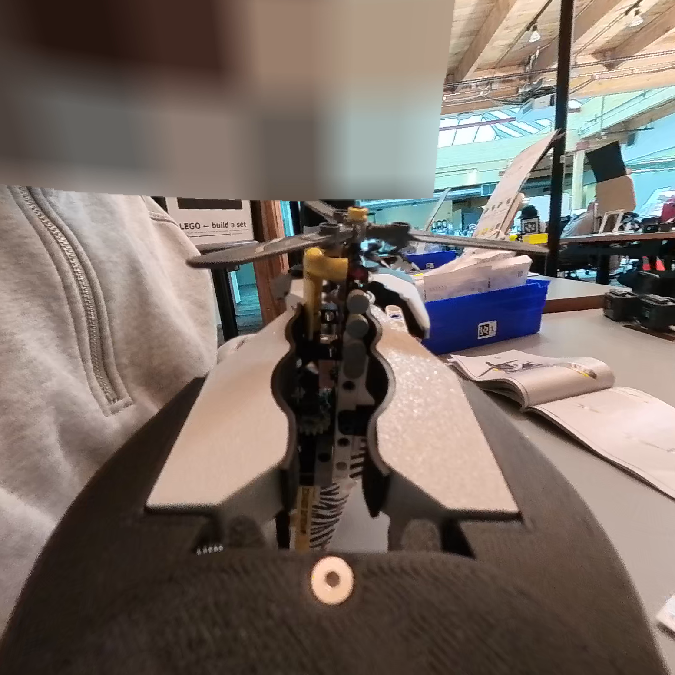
Prompt: What depth would a depth sensor at the camera report for the surface at column 640, row 392 in mm? Leave out the unit.
Response: 396

Prompt: What depth would a depth sensor at the camera report for the surface at column 309, row 497 in mm? Leave out the unit.
Response: 158

Prompt: What depth would a depth sensor at the camera report for the lego helicopter located at column 335, row 373 in mm? Leave out the unit.
Response: 133

Prompt: What depth would a depth sensor at the camera report for the surface at column 197, row 467 in mm? Leave out the unit.
Response: 70

Prompt: What depth would a depth sensor at the camera report for the surface at column 634, row 527 in mm? Leave out the unit.
Response: 243

